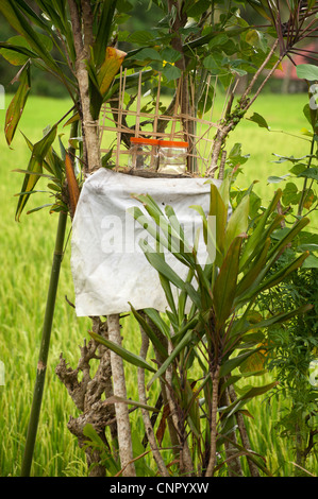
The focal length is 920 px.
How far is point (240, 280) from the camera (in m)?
2.966
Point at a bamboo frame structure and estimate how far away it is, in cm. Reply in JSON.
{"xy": [155, 124], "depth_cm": 338.0}
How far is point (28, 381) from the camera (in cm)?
490.2
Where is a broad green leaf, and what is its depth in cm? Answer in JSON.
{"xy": [35, 168], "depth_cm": 350.2}
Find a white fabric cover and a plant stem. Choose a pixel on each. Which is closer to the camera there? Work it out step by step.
White fabric cover: pixel (120, 237), depth ≈ 319.7 cm
Plant stem: pixel (45, 347), depth ≈ 376.9 cm
Comparison: 319.7 < 376.9
Closer to the camera: white fabric cover
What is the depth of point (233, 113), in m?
3.273
